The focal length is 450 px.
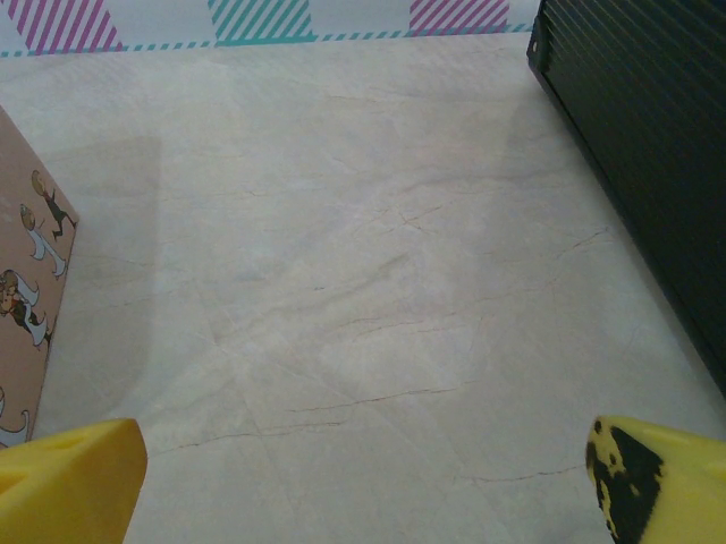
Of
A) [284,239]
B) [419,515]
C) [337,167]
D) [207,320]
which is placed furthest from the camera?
[337,167]

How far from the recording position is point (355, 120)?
0.292 metres

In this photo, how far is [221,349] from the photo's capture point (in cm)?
18.5

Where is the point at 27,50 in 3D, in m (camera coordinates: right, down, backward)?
(-0.304, -0.206, -0.408)

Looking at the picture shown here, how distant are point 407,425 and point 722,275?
11.9cm

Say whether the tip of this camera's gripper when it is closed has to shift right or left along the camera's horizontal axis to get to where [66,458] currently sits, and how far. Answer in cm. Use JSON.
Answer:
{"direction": "left", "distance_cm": 5.0}

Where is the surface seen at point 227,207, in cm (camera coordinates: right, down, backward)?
(-7.1, -3.6, -24.2)

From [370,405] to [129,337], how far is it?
10.8 cm

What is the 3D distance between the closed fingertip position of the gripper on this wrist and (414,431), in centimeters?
7.3

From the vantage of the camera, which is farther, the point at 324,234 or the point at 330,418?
the point at 324,234

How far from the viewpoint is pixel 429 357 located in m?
0.179

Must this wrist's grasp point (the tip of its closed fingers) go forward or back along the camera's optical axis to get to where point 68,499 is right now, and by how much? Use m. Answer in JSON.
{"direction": "back", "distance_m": 0.021}

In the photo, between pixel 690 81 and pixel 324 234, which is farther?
pixel 324 234

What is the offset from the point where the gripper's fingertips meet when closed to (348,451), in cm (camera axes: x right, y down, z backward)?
(-0.5, 2.8, -6.4)

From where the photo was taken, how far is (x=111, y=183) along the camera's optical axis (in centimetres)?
26.1

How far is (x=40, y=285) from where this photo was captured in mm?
188

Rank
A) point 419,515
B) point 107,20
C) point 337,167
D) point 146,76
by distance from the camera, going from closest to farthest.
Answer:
1. point 419,515
2. point 337,167
3. point 146,76
4. point 107,20

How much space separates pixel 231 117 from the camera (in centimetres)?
30.2

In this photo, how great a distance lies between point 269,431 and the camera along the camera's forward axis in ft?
0.533

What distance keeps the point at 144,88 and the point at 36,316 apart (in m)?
0.221

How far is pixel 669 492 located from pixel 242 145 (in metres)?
0.268

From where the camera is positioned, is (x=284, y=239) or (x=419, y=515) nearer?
(x=419, y=515)

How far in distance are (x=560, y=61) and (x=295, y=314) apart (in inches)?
8.38

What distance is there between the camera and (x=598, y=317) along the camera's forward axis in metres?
0.187

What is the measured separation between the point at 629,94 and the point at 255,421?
209 millimetres

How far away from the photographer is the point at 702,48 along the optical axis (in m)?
0.151

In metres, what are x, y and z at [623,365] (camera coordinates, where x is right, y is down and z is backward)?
(0.104, 0.036, -0.173)
